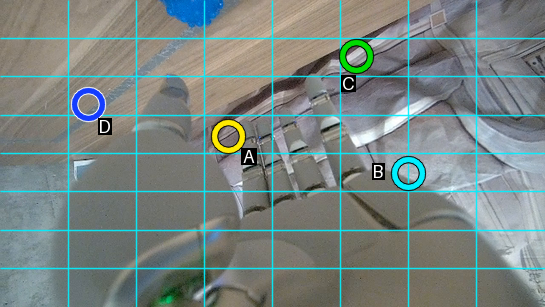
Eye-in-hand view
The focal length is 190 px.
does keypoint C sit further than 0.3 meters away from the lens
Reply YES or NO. YES
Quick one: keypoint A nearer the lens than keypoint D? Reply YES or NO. NO
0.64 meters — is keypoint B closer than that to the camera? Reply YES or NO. YES
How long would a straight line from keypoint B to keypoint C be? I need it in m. 0.267 meters
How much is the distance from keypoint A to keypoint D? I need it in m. 0.286 meters
